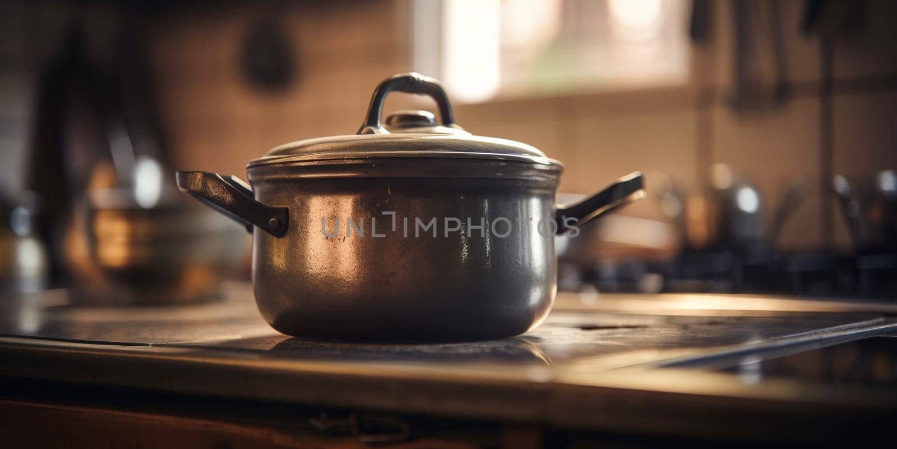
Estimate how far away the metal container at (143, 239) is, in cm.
118.4
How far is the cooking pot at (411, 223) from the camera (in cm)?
62.9
